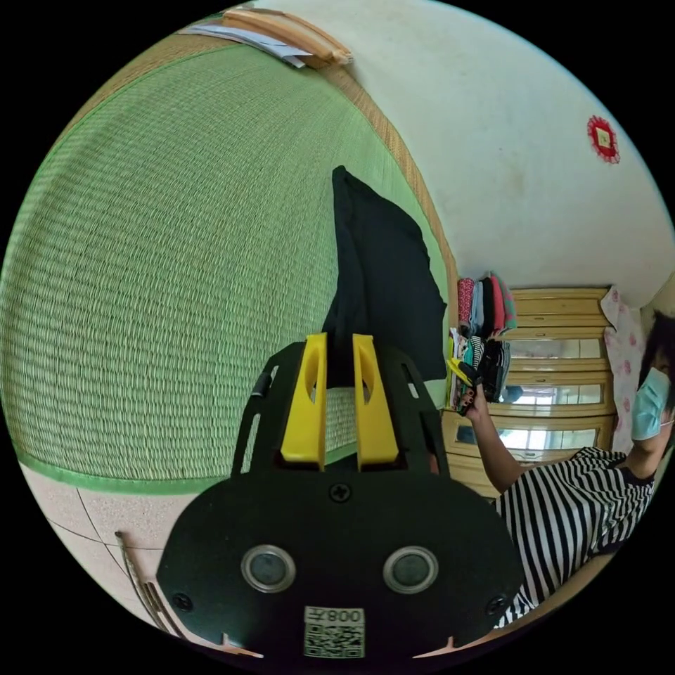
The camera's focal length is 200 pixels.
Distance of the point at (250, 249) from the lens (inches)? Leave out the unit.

5.5

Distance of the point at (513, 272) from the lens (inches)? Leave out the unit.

44.0

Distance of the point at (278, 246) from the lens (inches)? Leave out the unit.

6.4

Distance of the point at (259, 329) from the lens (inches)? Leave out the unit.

5.8

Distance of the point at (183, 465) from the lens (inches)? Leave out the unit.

3.5

